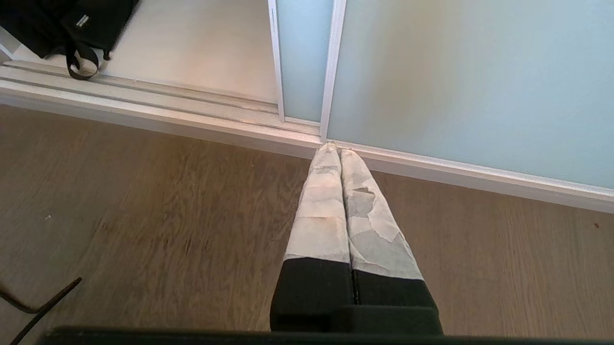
the spot at pixel 120,270 depth (from camera): 67.5 centimetres
lens-to-spot at pixel 414,217 distance: 76.9 centimetres
the spot at pixel 220,145 range from camera: 82.1 centimetres
d_depth(the spot at pixel 117,201, the spot at pixel 374,119): 10.1 centimetres
Distance (the spot at pixel 414,217, the spot at pixel 220,145): 53.7 centimetres
straight-line distance the spot at pixel 161,230 to the spot at pixel 374,119: 54.7 centimetres
